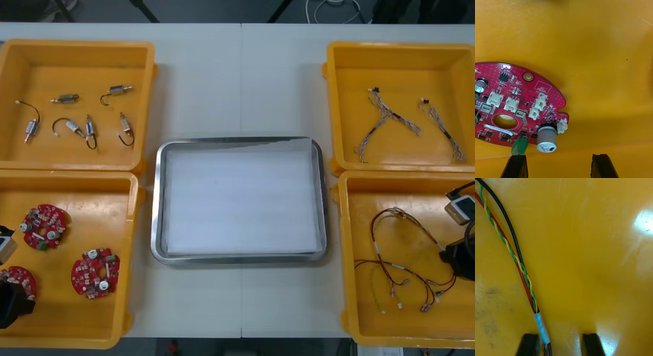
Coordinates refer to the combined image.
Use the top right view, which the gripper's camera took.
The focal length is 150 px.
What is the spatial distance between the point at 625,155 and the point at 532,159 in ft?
0.322

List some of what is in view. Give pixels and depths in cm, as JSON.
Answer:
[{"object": "round red circuit board", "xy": [515, 105], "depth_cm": 9.9}]

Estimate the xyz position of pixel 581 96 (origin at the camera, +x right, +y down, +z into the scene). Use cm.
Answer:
(1.4, 0.6, 12.2)

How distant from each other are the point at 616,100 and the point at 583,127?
40 millimetres

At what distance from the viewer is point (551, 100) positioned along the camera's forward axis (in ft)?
0.342

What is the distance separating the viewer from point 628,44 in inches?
4.09

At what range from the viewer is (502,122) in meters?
0.121

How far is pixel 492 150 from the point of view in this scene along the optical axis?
0.142 m

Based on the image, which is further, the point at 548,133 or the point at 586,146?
the point at 586,146

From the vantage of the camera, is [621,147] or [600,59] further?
[621,147]

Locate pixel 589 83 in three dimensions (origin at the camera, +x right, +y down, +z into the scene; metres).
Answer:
(0.020, -0.004, 0.117)

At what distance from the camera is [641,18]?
0.316 feet

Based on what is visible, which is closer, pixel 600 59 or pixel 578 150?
pixel 600 59

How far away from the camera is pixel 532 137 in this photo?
5.13 inches

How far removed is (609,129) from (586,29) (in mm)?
99

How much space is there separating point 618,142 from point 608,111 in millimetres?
48

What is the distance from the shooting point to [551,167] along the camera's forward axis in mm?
143

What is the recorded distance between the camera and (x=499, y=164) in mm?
143
